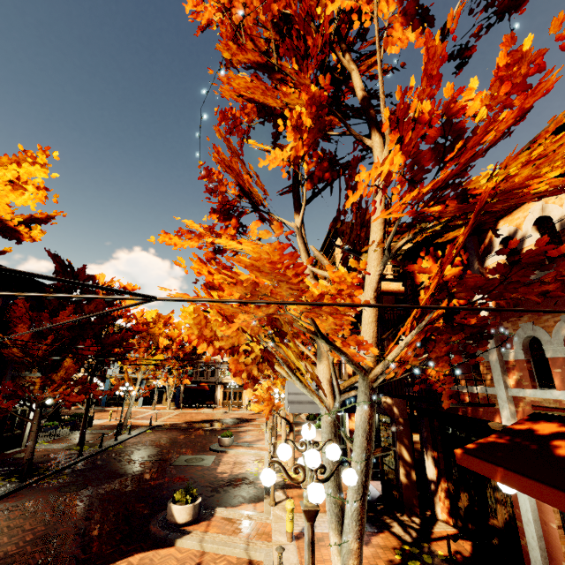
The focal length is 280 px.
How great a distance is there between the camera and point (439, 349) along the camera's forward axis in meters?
4.40

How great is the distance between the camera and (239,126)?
27.6 ft

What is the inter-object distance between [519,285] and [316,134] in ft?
13.6

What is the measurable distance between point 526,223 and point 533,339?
8.86 ft

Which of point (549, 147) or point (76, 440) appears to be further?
point (76, 440)

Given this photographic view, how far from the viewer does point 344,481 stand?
430 centimetres

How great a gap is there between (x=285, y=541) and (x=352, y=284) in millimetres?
8377

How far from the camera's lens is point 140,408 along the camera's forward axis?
38125mm

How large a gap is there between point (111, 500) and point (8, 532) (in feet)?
9.69

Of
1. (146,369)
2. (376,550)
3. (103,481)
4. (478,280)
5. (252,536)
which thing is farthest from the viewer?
(146,369)

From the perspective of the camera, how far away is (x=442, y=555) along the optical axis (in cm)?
743

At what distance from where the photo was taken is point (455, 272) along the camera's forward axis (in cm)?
263

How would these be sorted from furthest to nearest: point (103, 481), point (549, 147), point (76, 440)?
point (76, 440), point (103, 481), point (549, 147)

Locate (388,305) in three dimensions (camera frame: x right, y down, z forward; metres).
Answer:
(0.81, 0.18, 2.14)

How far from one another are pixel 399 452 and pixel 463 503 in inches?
83.5

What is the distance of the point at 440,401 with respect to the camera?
27.1 ft

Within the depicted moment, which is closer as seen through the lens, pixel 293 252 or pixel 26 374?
pixel 293 252

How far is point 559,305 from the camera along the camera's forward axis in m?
5.84

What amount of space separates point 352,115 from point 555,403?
942cm

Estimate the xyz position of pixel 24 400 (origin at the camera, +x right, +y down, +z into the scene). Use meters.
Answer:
(-12.55, 5.73, 13.73)

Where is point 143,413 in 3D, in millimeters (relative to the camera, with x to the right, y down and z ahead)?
(-16734, 15778, 34000)

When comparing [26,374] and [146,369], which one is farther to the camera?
[146,369]

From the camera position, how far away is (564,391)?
5602 mm
